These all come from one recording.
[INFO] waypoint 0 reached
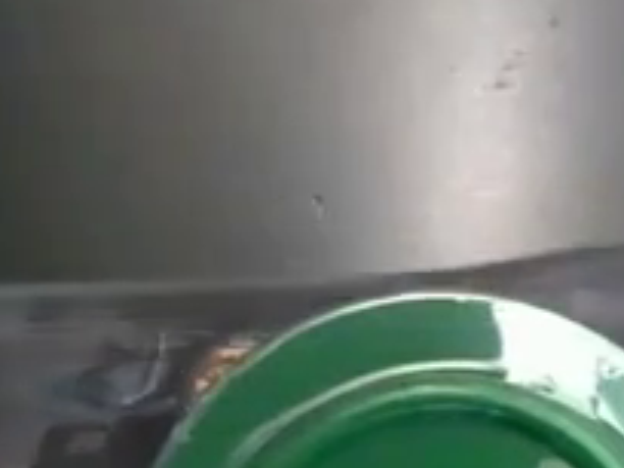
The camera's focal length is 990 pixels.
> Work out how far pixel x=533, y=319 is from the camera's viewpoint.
7.1 centimetres
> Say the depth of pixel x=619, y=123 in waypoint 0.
19.9 centimetres
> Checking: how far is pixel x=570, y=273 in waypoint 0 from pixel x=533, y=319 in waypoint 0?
12.7 centimetres
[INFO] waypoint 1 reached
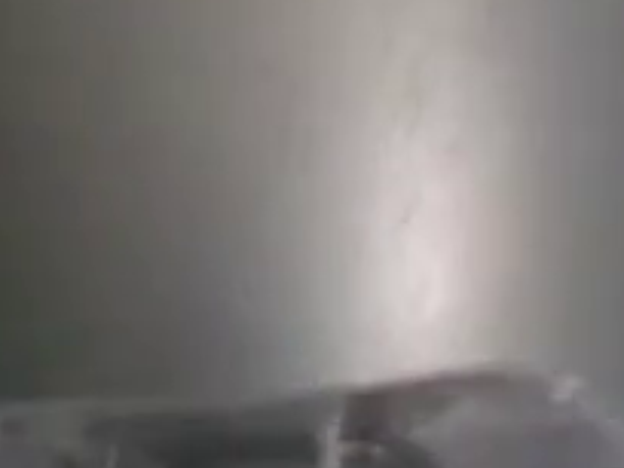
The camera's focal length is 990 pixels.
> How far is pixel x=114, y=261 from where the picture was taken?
21.4 centimetres
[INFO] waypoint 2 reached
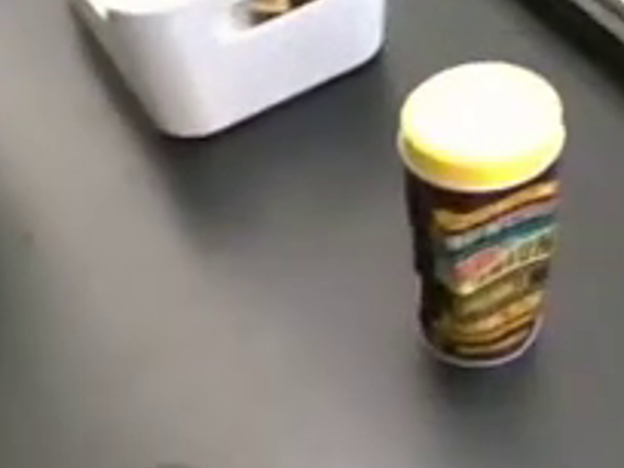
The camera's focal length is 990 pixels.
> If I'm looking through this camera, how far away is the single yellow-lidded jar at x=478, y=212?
33.0 centimetres
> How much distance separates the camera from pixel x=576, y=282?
41.7 centimetres
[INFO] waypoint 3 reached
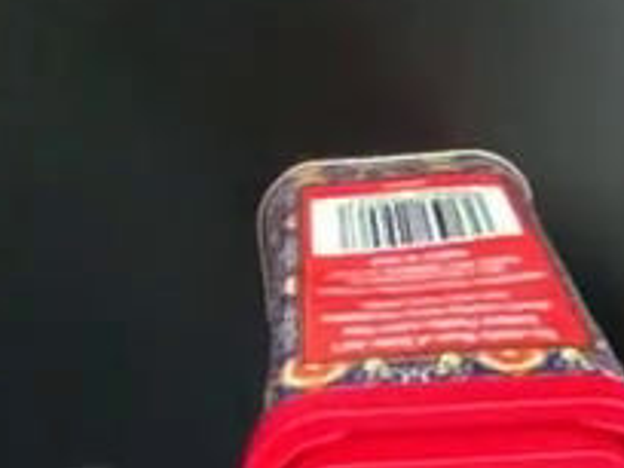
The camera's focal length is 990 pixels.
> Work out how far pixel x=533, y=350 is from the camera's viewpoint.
10.7 centimetres
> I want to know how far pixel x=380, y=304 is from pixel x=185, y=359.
8.2 centimetres
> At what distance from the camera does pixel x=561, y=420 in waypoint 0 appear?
6.7 centimetres
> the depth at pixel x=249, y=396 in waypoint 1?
21.0 centimetres
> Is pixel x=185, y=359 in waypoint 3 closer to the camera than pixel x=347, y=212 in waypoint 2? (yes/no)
yes
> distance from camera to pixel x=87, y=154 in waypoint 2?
51.3 centimetres
